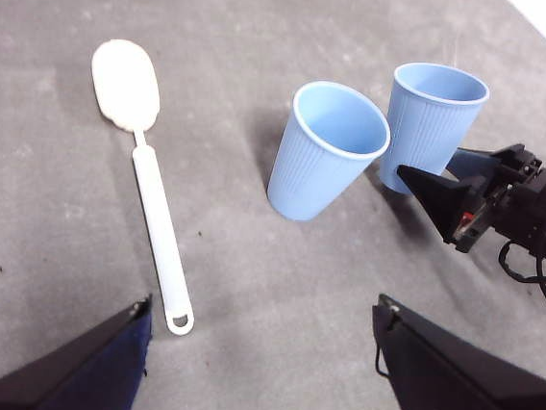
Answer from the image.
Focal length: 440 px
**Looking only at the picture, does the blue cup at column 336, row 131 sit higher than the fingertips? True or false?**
True.

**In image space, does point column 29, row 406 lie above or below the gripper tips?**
Point column 29, row 406 appears below the gripper tips in the frame.

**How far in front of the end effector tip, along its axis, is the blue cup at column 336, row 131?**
282mm or so.

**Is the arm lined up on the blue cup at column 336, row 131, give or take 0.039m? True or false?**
false

